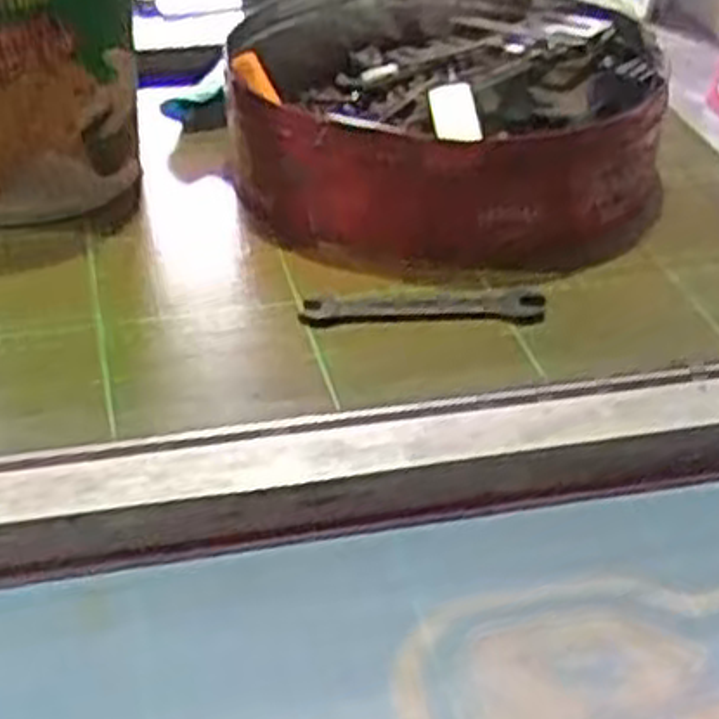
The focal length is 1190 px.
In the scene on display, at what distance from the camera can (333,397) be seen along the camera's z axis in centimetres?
55.8

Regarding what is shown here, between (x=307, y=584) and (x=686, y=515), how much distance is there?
0.159m

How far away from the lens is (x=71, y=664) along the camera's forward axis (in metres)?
0.415

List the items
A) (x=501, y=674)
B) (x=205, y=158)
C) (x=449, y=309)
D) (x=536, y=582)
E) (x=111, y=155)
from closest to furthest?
1. (x=501, y=674)
2. (x=536, y=582)
3. (x=449, y=309)
4. (x=111, y=155)
5. (x=205, y=158)

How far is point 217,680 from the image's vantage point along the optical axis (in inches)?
15.98

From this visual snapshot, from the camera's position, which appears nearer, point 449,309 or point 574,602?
point 574,602

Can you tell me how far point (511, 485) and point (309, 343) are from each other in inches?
6.00

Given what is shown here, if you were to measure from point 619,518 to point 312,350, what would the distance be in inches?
7.04

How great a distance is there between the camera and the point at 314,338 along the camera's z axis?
0.593 meters

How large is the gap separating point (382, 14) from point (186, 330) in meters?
0.330

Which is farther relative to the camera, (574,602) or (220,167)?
(220,167)

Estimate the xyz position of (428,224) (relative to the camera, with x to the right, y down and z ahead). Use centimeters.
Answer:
(3.6, -7.0, 62.6)

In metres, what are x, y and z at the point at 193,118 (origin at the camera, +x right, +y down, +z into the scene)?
(-0.109, -0.157, 0.801)

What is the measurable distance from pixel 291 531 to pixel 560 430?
118mm

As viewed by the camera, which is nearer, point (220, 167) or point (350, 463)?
point (350, 463)

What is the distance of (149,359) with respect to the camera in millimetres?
583

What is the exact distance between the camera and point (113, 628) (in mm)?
428

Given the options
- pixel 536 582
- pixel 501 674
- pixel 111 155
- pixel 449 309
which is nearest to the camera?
pixel 501 674

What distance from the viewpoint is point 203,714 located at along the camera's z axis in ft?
1.290

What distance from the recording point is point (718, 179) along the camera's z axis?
29.10 inches

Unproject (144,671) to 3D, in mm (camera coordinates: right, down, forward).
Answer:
(-75, 109, 411)

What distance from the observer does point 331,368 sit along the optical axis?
0.575 metres

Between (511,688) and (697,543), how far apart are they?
0.111m
